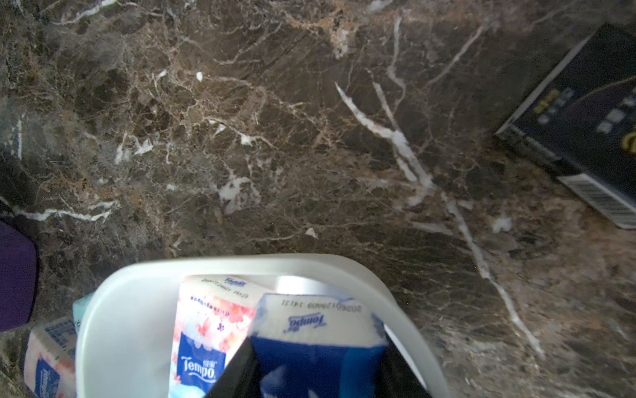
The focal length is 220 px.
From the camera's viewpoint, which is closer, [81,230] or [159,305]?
[159,305]

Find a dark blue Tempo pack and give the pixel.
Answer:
(318,320)

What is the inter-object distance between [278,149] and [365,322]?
111 mm

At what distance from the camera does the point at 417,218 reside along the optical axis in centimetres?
12.4

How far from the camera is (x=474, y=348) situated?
0.12 metres

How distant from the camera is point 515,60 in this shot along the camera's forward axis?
0.11 m

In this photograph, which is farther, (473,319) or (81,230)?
(81,230)

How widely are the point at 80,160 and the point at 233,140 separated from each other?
16.4 centimetres

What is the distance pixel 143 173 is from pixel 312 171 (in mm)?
144

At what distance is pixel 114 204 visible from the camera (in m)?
0.19

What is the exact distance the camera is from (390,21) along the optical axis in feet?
0.41

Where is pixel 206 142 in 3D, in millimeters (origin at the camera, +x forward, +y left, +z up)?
(164, 80, 42)

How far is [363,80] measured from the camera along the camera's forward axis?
131 mm

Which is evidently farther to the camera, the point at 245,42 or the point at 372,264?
the point at 245,42

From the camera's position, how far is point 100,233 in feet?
0.65

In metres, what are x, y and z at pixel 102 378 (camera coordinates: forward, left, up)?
(0.115, 0.110, -0.084)

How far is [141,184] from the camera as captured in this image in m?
0.18

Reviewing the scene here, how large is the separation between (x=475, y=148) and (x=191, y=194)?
0.606ft
